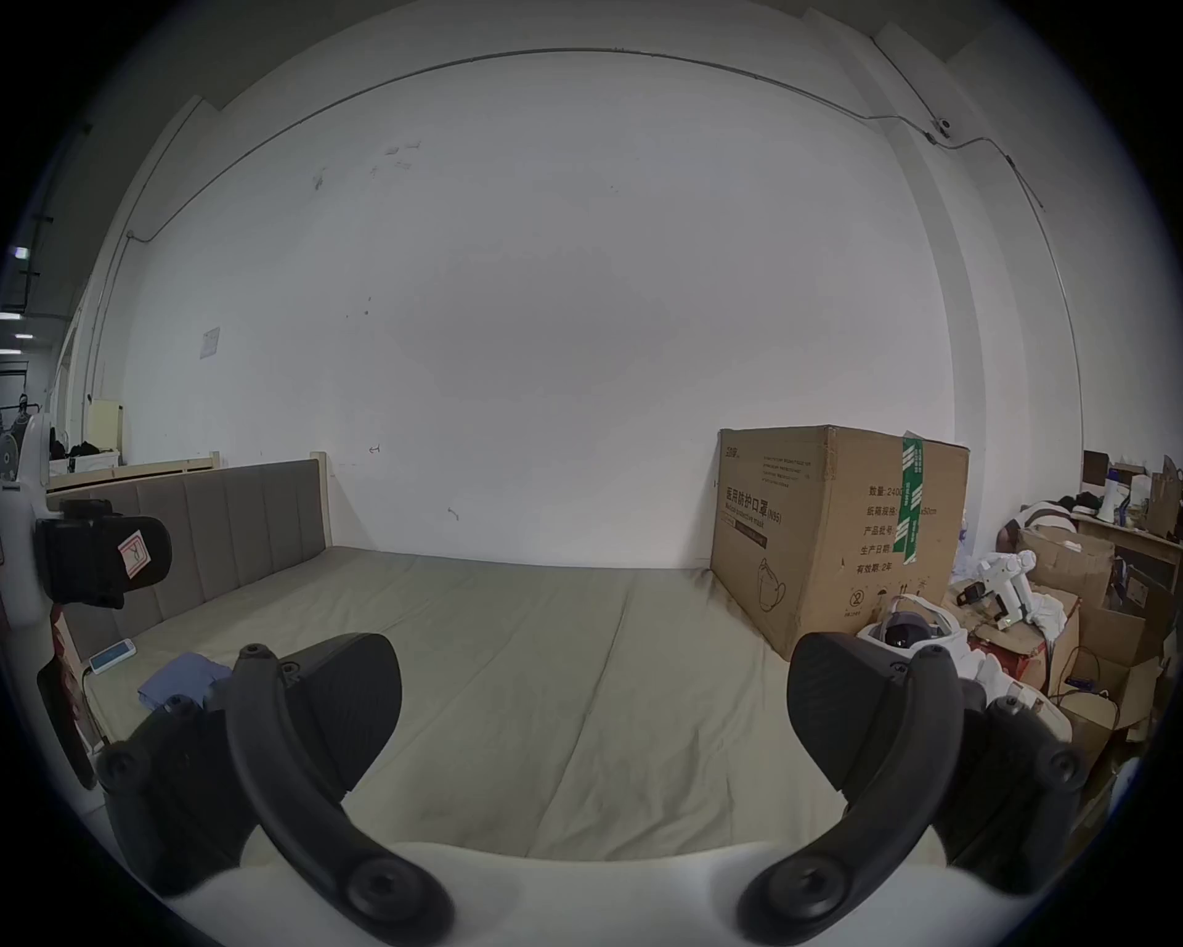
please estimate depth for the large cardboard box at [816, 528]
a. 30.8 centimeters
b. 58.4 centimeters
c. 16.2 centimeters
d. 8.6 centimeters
b. 58.4 centimeters

